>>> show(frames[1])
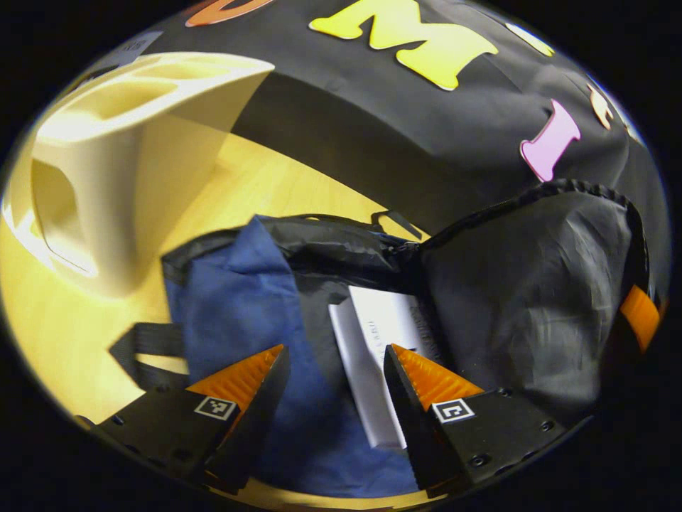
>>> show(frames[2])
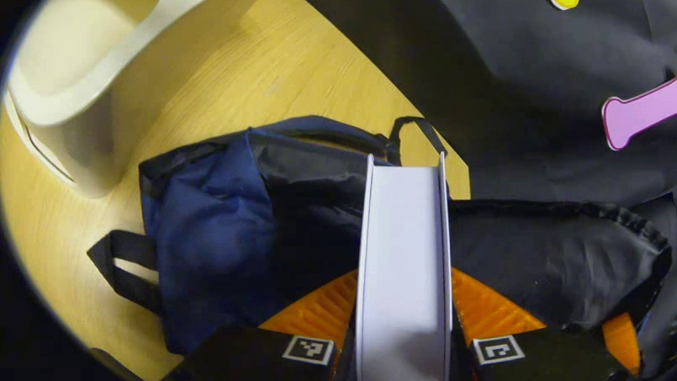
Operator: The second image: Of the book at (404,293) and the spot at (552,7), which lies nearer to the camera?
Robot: The book at (404,293).
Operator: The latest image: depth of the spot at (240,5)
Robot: Around 25.8 cm.
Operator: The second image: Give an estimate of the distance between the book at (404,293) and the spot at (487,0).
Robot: Straight line: 41.5 cm.
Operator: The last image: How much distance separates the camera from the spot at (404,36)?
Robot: Looks like 33.6 cm.
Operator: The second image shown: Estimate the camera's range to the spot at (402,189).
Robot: Depth: 12.3 cm.
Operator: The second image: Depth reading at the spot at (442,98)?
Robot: Depth: 43.0 cm.
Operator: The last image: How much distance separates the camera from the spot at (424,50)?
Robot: It's 34.8 cm away.
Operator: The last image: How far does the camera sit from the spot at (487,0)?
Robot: It's roughly 23.7 cm from the lens.
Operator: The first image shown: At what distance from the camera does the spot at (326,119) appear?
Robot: It's 34.3 cm away.
